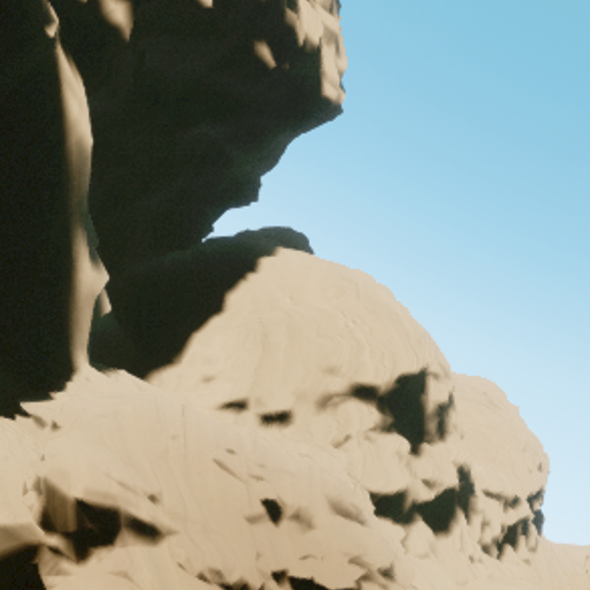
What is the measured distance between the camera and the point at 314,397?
30.2 metres

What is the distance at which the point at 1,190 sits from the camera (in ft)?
68.3

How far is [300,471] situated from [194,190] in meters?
21.3

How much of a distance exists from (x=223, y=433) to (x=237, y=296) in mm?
12776

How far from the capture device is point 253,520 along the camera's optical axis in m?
20.4

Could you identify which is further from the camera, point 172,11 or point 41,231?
point 172,11

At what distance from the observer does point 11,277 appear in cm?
2120

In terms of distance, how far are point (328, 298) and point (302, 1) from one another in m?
19.2

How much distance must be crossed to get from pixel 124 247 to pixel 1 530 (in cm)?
2116

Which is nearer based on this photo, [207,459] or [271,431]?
[207,459]

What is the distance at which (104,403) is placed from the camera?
1955 centimetres

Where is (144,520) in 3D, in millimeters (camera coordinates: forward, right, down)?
(15855, -3194, 4856)

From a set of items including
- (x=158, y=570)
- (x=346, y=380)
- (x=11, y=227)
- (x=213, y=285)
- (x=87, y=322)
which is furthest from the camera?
(x=213, y=285)

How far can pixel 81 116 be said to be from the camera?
22.3 m

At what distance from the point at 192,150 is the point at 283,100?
6.75 meters

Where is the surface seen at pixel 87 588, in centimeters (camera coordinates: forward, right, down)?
(1424, -388, 557)

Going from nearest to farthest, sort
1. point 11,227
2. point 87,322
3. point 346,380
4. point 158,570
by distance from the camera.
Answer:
point 158,570
point 11,227
point 87,322
point 346,380

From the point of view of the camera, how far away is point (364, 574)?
74.4 feet

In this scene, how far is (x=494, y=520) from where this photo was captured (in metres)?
43.8

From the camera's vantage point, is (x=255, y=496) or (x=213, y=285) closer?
(x=255, y=496)

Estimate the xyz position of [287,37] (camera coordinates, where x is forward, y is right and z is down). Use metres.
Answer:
(36.57, -0.36, -15.18)

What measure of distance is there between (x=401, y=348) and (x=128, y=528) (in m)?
20.4

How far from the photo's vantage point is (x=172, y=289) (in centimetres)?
3243
